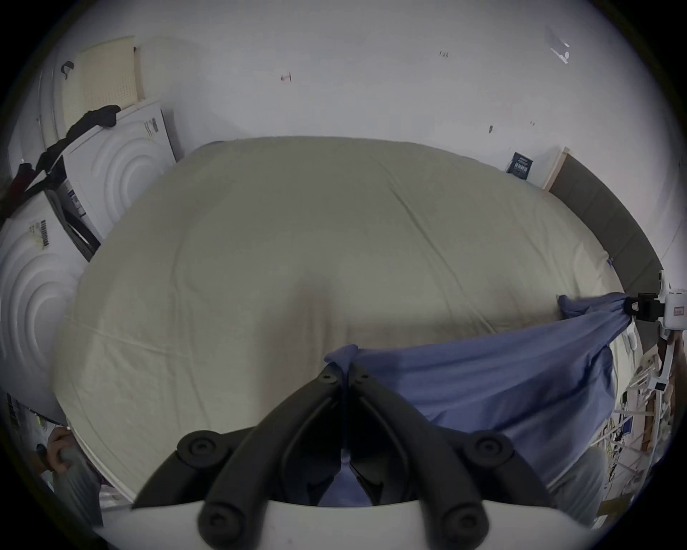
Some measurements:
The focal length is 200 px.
Where along the depth axis is the surface at column 301, row 361, counting from the camera? 0.208 m
Looking at this photo, is the surface at column 253, row 136 farther from the camera than the surface at column 482, row 324? Return a boolean. true
The surface at column 249, row 328 closer than the surface at column 460, row 228? Return a boolean. true
How far is the surface at column 300, row 131 from where the picture was taken? 0.764 m
Camera-to-surface at column 457, row 119 range? 0.671 m
Between the surface at column 249, row 328 and the surface at column 457, row 119, how far is it? 1.120 m
What is the Euclidean distance between the surface at column 460, row 228 and the surface at column 253, row 136? 0.963 m
